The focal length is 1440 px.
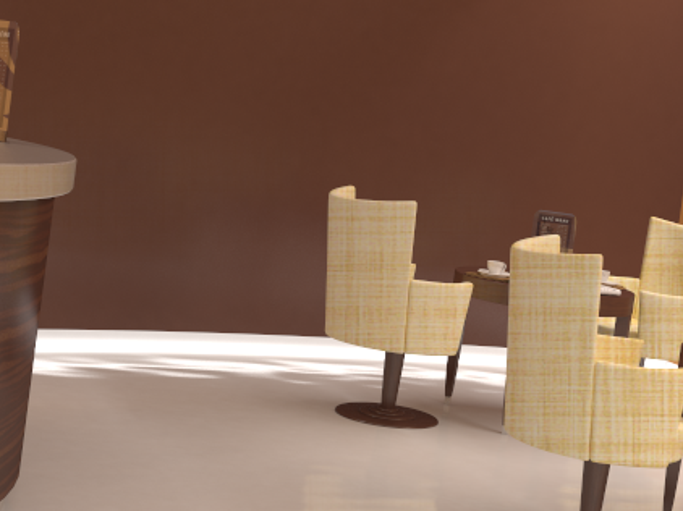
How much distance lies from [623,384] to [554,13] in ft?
13.8

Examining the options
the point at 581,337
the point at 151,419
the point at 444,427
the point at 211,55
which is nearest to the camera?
the point at 581,337

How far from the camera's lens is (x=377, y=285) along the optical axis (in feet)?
20.5

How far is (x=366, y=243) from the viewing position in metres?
6.25

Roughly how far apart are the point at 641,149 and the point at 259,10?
102 inches

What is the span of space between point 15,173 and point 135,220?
348cm

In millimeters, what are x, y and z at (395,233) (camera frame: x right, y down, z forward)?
(235, -95, 6186)

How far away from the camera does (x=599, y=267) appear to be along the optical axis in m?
4.51

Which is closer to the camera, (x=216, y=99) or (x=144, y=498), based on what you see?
(x=144, y=498)

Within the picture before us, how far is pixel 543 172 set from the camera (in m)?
8.45

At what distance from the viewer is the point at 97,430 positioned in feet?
18.8

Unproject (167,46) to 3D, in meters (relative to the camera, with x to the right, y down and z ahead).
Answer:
(-0.89, -1.07, 7.35)

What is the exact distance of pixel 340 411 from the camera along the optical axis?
21.6 feet

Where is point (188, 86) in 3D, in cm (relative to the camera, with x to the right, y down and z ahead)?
(-79, -88, 745)

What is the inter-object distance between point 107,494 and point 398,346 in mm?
1781

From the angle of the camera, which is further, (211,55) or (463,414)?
(211,55)

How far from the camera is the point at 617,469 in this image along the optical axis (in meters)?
6.13

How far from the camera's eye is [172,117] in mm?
7423

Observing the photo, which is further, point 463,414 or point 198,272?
point 198,272

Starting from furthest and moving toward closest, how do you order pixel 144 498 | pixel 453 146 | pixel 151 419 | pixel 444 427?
pixel 453 146 > pixel 444 427 > pixel 151 419 > pixel 144 498

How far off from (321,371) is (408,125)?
151cm

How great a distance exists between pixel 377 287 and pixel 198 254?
165 cm

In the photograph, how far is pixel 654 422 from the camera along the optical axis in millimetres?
4603
